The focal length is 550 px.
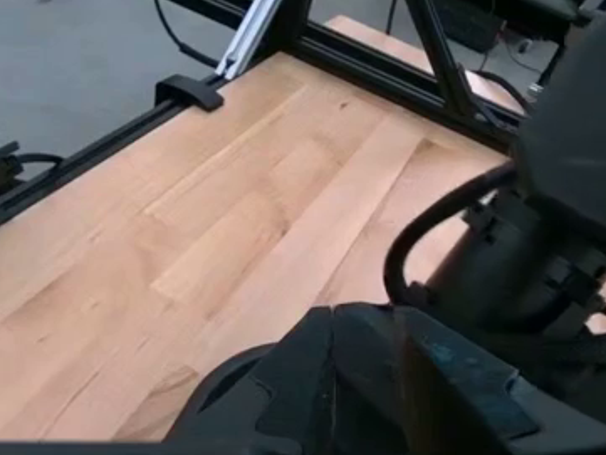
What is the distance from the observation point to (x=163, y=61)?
2.176 metres

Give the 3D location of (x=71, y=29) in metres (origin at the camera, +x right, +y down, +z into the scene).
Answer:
(-0.918, -0.786, 2.193)

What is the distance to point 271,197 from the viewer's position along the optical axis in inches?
17.22

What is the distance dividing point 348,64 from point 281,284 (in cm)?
34.1

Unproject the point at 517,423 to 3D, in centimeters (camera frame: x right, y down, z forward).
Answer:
(2.4, 2.2, 6.1)

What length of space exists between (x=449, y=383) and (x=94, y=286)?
0.298 meters

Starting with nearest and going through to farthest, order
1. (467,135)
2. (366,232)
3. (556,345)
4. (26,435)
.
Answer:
(556,345), (26,435), (366,232), (467,135)

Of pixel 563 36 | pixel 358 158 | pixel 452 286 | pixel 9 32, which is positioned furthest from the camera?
pixel 9 32

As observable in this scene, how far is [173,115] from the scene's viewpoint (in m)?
0.495

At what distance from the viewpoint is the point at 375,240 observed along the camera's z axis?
429 mm

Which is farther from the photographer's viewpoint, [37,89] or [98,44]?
[98,44]

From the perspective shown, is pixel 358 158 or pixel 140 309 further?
pixel 358 158

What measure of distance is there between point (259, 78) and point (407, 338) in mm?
522

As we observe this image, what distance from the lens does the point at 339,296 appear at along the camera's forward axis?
14.78 inches

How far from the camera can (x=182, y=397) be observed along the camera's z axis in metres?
0.294

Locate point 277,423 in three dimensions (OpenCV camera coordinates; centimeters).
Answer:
(-0.3, 2.3, 6.3)

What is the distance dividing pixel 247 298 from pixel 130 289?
0.239 feet

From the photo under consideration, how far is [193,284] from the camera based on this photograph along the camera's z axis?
353 mm

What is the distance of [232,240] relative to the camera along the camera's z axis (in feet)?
1.283

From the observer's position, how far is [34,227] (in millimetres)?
357

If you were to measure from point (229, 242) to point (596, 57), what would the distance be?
290mm

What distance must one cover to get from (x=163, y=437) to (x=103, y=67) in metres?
2.011

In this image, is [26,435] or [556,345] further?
[26,435]
